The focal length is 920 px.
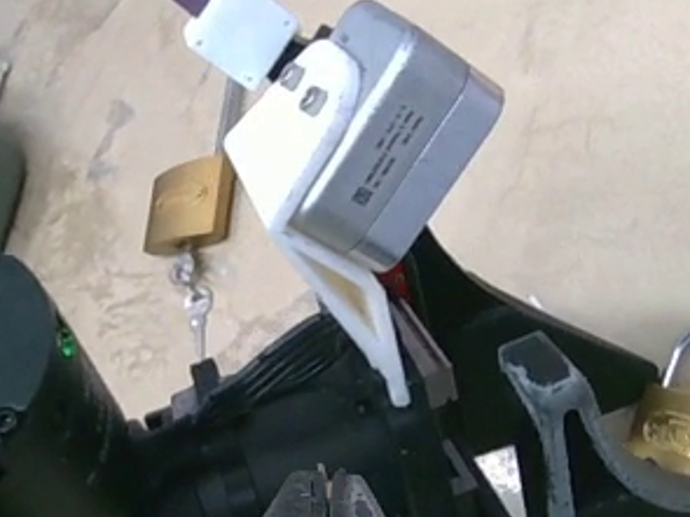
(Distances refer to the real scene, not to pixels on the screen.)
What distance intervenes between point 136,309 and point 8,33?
1.187 ft

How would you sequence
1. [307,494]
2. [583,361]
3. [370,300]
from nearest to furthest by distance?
[307,494], [370,300], [583,361]

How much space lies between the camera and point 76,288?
0.573m

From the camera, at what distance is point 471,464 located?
21.9 centimetres

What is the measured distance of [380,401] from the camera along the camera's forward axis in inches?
7.88

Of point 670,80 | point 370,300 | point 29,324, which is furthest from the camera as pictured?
point 670,80

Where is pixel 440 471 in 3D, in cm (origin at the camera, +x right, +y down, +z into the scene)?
(2.1, 4.6, 19.6)

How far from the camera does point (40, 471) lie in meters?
0.154

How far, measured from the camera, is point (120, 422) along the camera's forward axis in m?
0.185

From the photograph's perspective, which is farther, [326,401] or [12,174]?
[12,174]

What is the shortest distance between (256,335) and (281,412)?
23.9 cm

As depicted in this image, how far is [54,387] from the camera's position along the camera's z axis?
0.152 meters

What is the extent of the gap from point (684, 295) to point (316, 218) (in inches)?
7.43

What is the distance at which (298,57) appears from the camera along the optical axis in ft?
0.627

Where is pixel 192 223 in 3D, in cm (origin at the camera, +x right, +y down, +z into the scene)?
(-8.0, -1.7, 49.2)

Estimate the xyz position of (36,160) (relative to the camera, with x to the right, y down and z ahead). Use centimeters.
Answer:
(-21.9, -6.8, 66.6)

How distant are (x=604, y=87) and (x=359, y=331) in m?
0.222

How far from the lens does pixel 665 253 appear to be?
327 mm

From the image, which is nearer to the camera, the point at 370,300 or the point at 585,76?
the point at 370,300

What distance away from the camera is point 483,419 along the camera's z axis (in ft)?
0.896

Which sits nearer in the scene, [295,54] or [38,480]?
[38,480]

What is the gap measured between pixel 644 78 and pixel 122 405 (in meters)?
0.313

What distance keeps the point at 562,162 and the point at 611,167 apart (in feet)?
0.072
